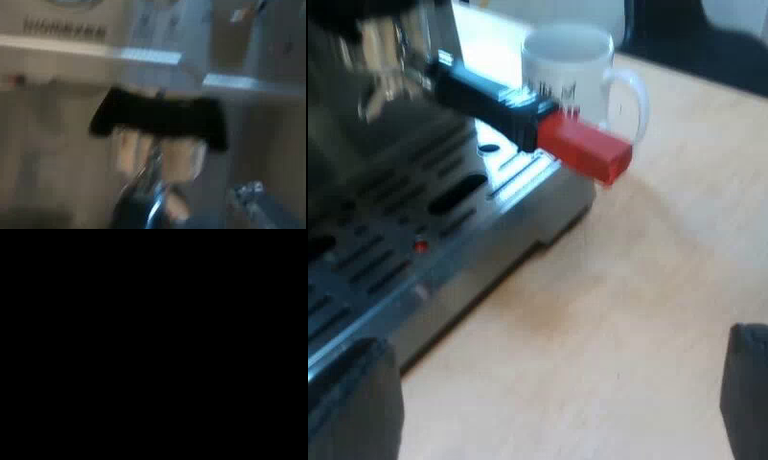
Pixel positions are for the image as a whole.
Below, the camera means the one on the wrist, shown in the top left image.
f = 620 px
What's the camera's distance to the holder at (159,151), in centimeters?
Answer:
Estimated at 35.0 cm.
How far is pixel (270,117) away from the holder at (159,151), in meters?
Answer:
Around 0.093 m.
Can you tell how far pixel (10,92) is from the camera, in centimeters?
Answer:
42.1 cm.
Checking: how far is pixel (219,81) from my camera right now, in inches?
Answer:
I'd estimate 11.1 in.
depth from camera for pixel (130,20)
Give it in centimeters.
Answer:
That's 27.7 cm.
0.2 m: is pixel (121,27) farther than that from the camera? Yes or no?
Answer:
Yes
